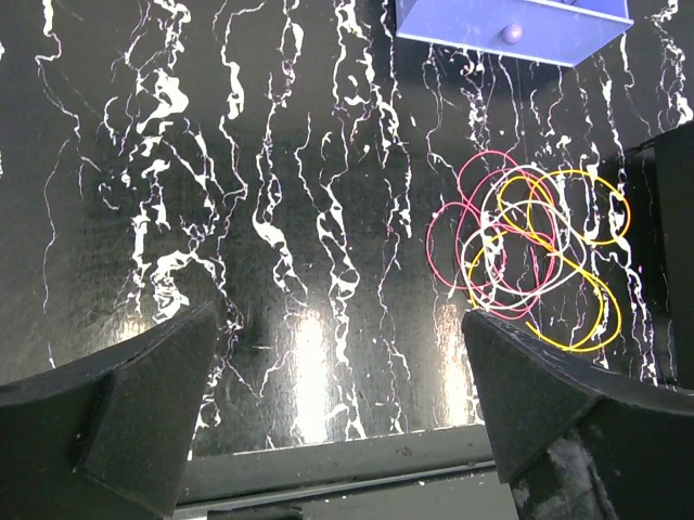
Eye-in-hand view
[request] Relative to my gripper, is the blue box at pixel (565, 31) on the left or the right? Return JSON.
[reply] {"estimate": "right"}
